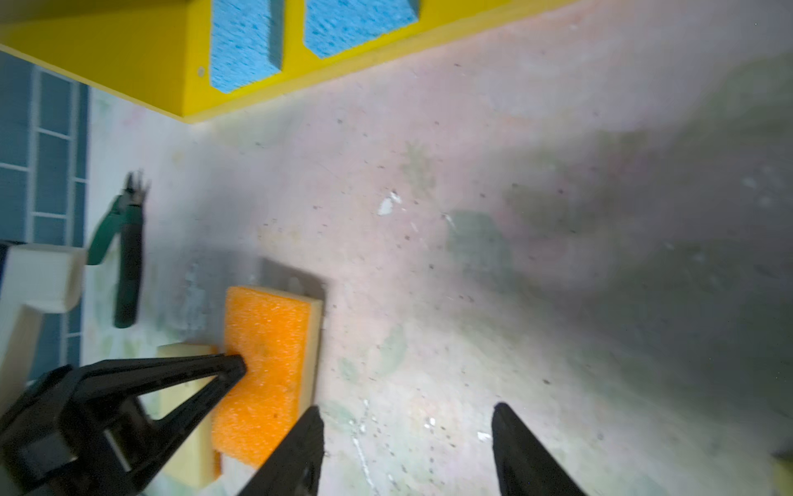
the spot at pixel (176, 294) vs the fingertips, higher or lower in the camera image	higher
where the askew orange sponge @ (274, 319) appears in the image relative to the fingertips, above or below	above
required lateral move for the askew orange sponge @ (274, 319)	left
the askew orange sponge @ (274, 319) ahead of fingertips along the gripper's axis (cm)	8.6
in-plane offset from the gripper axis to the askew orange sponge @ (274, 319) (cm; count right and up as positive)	(-8.3, -2.8)
